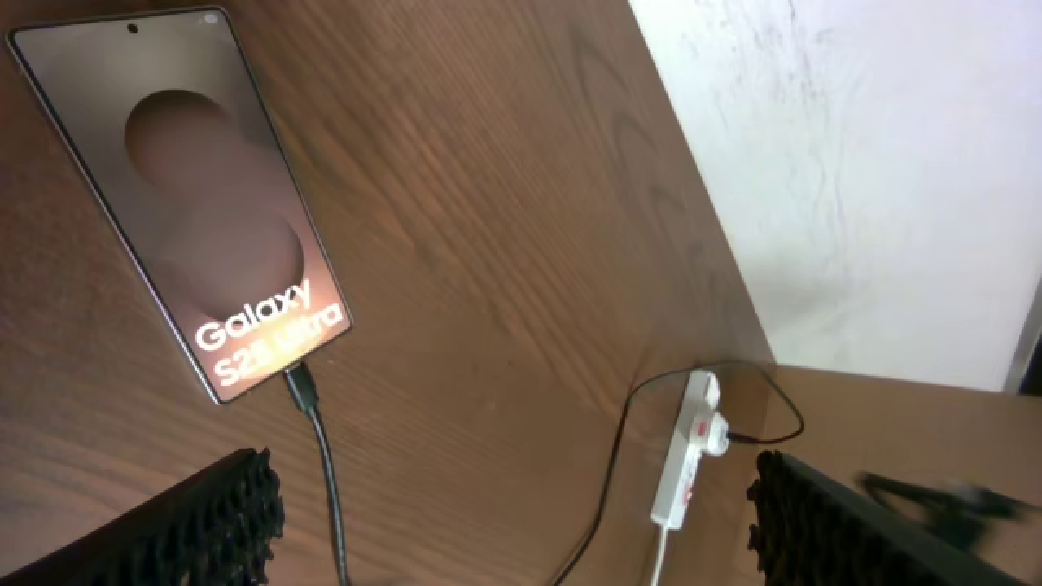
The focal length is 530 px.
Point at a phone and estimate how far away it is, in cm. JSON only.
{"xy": [142, 80], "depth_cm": 20.7}
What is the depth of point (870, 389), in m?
1.003
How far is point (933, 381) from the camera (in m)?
0.956
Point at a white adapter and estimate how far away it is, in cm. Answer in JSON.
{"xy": [700, 430], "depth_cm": 66.0}
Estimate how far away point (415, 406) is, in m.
0.344
